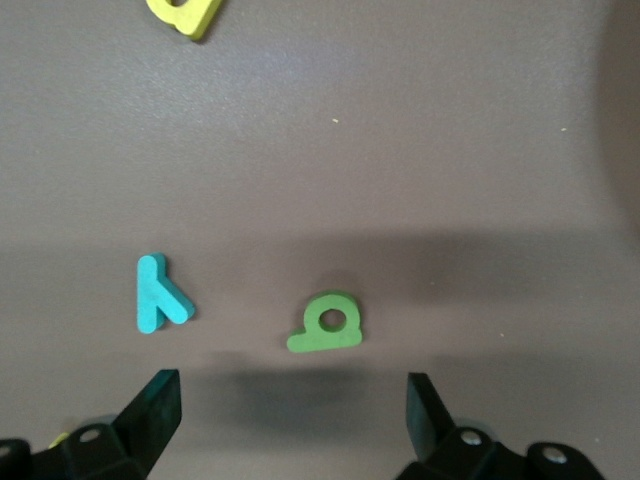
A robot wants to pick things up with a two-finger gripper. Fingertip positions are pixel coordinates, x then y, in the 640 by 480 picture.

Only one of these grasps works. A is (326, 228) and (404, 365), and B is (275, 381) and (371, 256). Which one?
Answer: B

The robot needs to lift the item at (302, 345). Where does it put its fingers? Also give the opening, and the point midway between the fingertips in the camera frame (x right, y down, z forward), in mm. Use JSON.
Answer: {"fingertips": [[281, 257], [369, 385]], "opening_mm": 70, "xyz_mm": [2, 36, 169]}

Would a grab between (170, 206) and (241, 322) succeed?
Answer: No

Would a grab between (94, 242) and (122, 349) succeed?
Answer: No

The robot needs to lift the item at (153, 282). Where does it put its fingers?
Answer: [[114, 305], [204, 273]]

